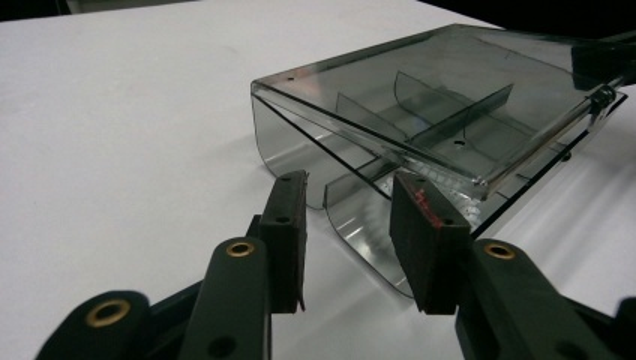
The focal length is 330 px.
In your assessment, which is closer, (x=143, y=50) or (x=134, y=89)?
(x=134, y=89)

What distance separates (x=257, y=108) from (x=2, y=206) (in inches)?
5.31

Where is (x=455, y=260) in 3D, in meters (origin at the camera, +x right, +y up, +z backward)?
(0.031, -0.018, -0.073)

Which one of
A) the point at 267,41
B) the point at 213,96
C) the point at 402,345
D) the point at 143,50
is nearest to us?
the point at 402,345

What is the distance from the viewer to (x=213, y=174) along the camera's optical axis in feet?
0.610

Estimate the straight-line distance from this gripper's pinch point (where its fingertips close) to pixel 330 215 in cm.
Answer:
4.3

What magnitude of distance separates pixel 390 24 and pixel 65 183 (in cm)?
36.9

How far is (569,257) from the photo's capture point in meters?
0.158

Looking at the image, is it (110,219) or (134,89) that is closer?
(110,219)

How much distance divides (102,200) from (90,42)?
0.721 feet

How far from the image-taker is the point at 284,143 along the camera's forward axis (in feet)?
0.526

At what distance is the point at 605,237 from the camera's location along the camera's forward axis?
170mm

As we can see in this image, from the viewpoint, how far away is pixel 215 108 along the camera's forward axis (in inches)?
9.28

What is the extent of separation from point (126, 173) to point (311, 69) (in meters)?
0.120

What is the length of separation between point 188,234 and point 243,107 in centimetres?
11.7

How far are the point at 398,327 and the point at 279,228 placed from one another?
8.4cm

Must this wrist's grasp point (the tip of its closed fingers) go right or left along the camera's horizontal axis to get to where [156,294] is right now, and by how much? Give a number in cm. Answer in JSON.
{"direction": "left", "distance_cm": 7.6}

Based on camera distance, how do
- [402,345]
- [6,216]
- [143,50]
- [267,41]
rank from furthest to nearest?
[267,41], [143,50], [6,216], [402,345]

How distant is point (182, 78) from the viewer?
0.265 m

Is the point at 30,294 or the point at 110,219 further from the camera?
the point at 110,219

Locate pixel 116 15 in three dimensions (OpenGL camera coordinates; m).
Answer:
(-0.224, 0.183, -0.359)

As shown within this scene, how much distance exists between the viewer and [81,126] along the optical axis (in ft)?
0.691

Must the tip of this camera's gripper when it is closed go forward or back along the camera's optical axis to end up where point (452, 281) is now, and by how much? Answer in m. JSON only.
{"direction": "back", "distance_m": 0.039}

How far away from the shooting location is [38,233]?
0.150 meters

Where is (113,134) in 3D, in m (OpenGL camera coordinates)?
(-0.131, 0.029, -0.207)

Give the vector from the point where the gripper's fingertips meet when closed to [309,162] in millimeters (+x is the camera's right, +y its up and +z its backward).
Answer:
(-13, 16, -38)

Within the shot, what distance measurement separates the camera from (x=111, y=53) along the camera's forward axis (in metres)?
0.291
